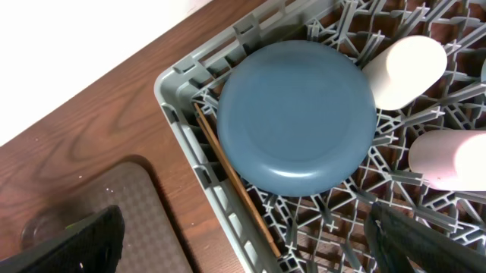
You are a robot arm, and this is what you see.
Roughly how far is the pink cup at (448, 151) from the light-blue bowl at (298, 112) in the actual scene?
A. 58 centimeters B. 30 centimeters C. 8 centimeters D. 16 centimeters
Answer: D
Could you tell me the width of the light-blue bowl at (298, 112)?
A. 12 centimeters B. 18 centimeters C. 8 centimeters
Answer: B
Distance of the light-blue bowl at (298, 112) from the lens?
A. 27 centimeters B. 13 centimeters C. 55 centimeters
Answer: A
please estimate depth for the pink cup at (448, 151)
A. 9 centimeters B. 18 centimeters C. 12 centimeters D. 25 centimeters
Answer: D
